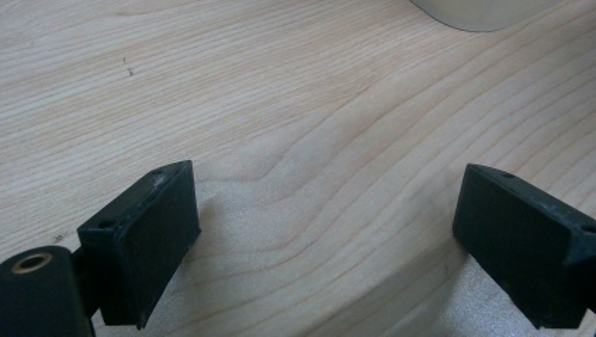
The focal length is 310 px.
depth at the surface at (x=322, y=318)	0.088 m
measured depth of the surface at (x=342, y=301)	0.090 m
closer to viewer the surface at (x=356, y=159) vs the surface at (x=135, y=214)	the surface at (x=135, y=214)
